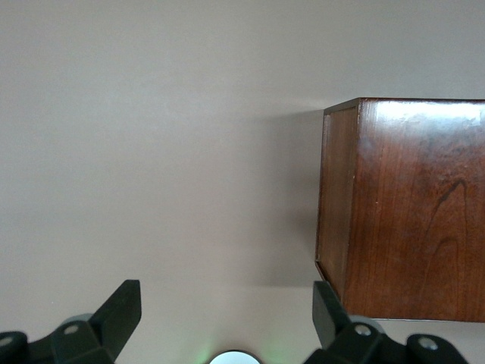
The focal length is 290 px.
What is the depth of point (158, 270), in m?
0.69
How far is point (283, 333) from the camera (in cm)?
70.9
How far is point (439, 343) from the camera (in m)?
0.09
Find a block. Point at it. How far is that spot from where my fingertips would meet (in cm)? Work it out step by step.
Where the fingertips would meet: at (226, 296), depth ≈ 16.4 cm
Block: at (402, 231), depth ≈ 44.1 cm
Ahead = object depth − fingertip depth = 44.1 − 16.4 = 27.7 cm
Right of the fingertips ≈ 24.8 cm
Down from the fingertips ≈ 0.8 cm
Total distance = √(ahead² + right² + down²) = √(27.7² + 24.8² + 0.8²) = 37.2 cm
